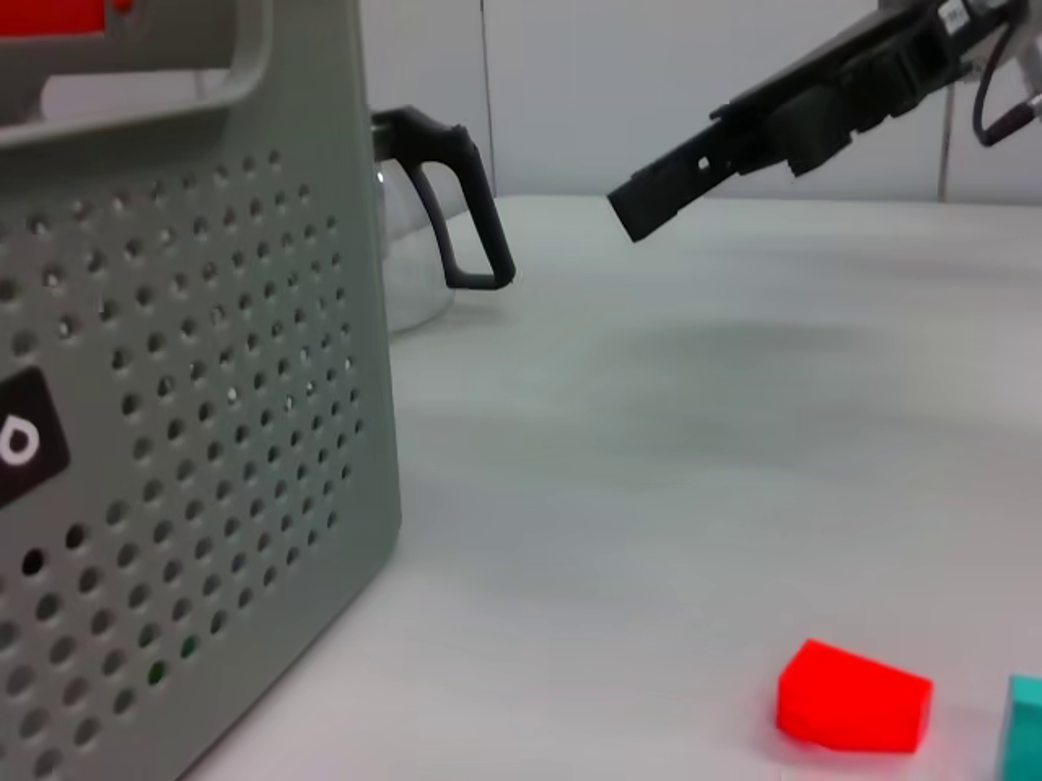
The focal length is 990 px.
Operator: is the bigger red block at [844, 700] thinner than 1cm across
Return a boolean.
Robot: False
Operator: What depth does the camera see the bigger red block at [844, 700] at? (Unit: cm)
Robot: ~24.1cm
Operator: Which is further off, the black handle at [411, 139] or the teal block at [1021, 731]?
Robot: The black handle
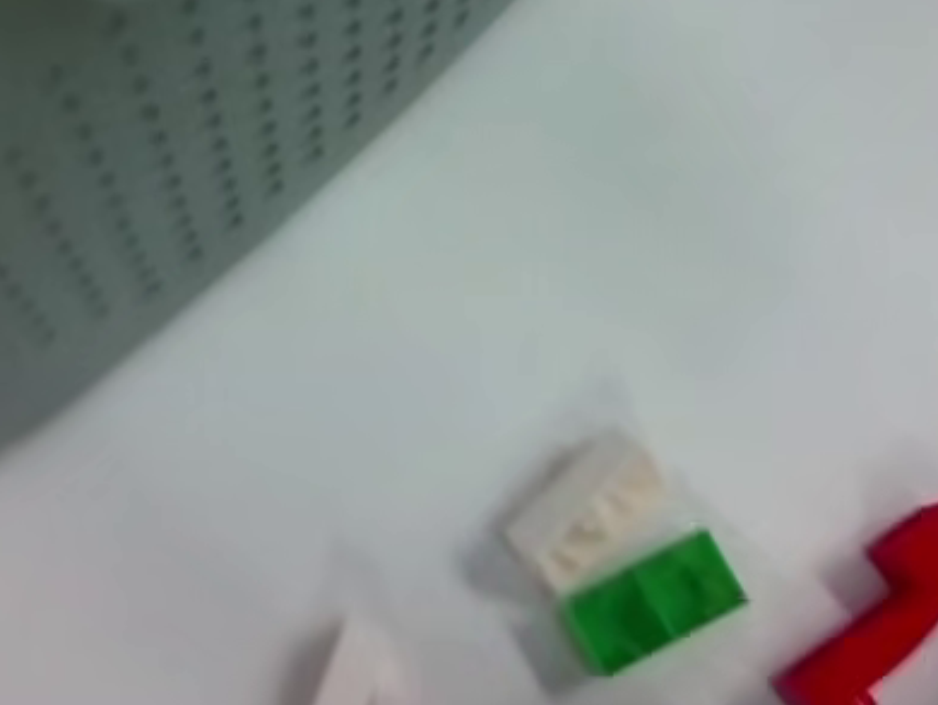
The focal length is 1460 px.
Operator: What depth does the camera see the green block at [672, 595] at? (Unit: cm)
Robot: ~28.6cm
